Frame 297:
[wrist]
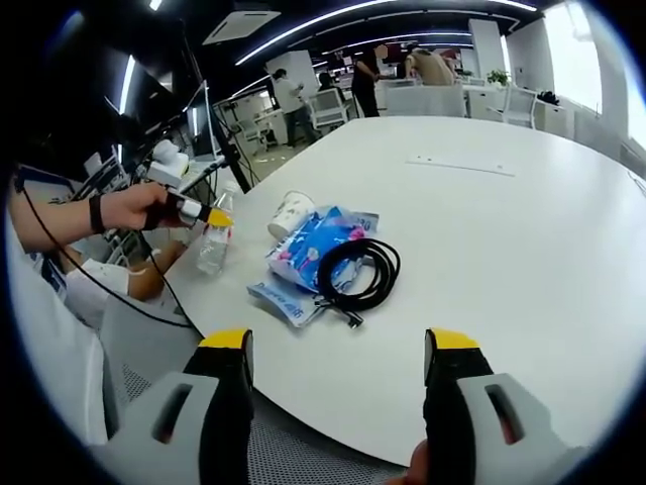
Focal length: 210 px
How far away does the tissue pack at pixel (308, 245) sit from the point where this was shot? 0.303 metres
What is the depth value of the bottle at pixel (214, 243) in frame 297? 0.344 metres
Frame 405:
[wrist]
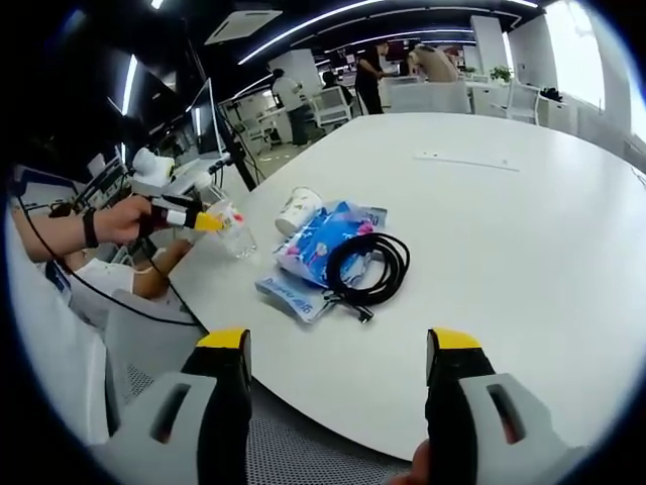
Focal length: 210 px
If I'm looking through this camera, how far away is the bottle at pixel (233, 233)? 0.348 metres
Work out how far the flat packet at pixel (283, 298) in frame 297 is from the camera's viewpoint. 0.279 metres
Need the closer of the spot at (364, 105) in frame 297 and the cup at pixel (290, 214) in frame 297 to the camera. The cup at pixel (290, 214) in frame 297
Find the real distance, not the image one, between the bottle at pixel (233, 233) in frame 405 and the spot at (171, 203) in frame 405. 0.128 metres
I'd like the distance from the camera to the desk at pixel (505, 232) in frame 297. 0.268 metres
